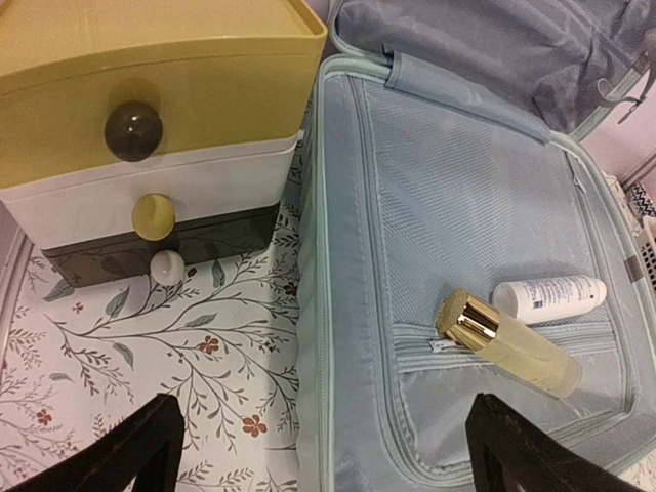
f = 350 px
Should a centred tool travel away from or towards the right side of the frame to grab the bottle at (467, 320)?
towards
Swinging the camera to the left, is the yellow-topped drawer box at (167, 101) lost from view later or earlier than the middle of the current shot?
later
